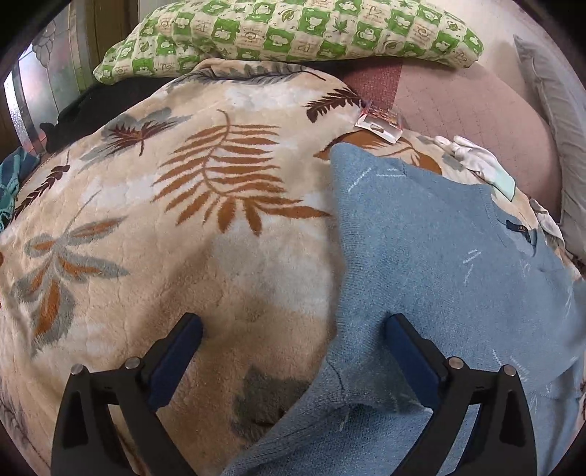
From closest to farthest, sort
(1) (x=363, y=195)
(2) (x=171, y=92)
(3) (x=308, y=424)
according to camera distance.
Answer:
(3) (x=308, y=424)
(1) (x=363, y=195)
(2) (x=171, y=92)

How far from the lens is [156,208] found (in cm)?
14.5

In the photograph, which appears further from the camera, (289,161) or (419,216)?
(289,161)

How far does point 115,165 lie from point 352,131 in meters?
0.28

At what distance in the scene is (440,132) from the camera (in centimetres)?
27.9

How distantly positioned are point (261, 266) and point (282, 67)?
1.064ft

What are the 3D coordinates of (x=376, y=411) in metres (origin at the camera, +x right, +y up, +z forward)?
(0.041, -0.077, 0.083)

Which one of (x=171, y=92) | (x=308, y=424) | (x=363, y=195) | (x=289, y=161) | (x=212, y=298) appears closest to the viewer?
(x=308, y=424)

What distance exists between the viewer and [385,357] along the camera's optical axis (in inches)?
3.90

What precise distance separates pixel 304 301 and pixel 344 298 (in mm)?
23

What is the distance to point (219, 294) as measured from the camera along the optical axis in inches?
4.67

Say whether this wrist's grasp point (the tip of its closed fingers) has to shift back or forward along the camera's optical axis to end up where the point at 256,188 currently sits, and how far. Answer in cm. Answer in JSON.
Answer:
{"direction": "forward", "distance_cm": 3.4}

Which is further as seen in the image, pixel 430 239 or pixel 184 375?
pixel 430 239

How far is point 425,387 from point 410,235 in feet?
0.31

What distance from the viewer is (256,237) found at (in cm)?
14.2

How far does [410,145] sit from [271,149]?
19.5 cm

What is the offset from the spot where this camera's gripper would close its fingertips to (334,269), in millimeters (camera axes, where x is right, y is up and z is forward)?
(26, 24, 6)

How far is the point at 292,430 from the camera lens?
7.7 cm

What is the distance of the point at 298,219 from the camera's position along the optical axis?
0.15 m

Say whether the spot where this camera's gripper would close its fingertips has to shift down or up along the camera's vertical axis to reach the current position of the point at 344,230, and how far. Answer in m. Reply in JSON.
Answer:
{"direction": "up", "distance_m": 0.047}

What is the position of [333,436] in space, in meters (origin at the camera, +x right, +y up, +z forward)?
(0.019, -0.084, 0.076)

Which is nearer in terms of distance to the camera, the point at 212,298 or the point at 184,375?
the point at 184,375

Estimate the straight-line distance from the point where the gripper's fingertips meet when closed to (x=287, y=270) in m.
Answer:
0.03

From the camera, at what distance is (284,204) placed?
160 mm

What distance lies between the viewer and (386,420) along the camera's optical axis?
8.0 cm

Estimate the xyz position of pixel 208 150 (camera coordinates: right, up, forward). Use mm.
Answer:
(-79, 97, 187)
